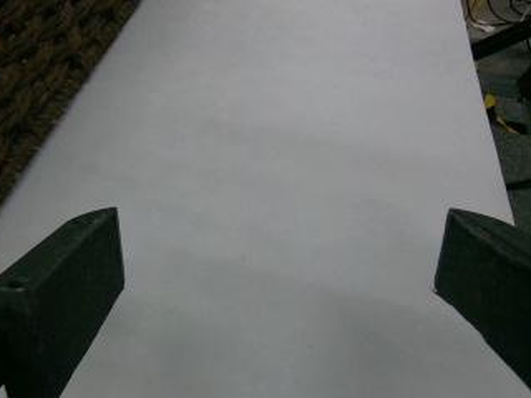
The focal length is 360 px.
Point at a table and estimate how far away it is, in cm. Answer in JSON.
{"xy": [294, 166], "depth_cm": 15.3}
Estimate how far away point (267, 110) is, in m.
0.171
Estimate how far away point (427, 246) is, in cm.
13.5
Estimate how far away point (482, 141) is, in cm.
16.4
